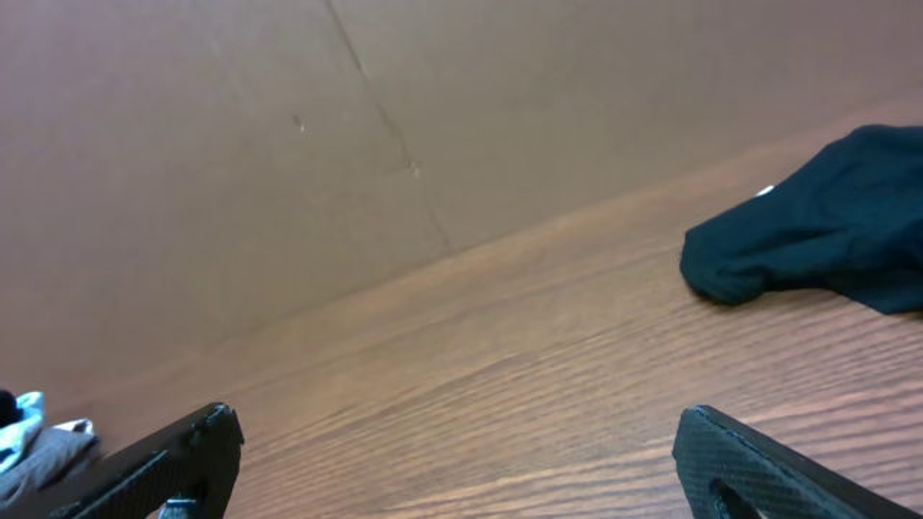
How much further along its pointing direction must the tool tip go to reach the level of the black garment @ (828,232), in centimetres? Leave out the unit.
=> 24.9
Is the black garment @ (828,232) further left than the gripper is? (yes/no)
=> No
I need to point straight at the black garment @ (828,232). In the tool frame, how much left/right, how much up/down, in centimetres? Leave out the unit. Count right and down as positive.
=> (27.3, 5.4)
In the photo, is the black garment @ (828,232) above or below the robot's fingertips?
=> Above
